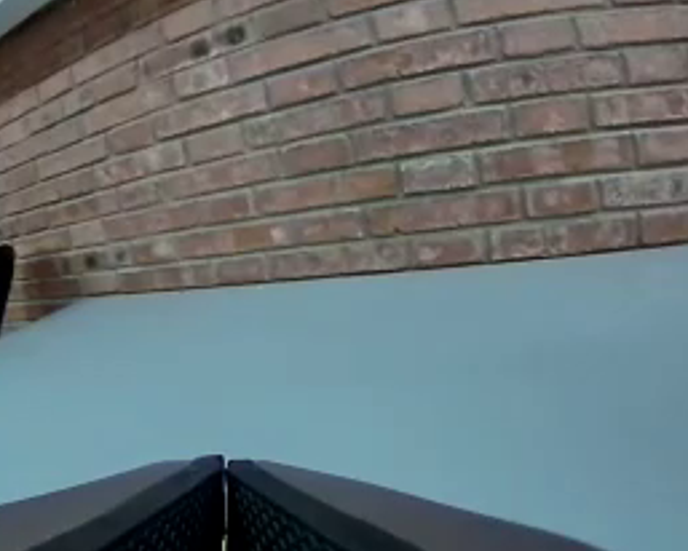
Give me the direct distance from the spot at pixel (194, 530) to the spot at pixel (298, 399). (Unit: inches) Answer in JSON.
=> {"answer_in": 10.6}
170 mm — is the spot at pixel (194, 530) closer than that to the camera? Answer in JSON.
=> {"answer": true}
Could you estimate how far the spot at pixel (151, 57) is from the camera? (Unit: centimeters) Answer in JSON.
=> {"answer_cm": 62.1}
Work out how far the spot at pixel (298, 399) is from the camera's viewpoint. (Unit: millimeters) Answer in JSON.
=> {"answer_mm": 350}
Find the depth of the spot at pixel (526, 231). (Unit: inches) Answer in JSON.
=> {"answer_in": 24.1}
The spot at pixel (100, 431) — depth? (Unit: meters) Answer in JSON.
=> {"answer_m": 0.306}
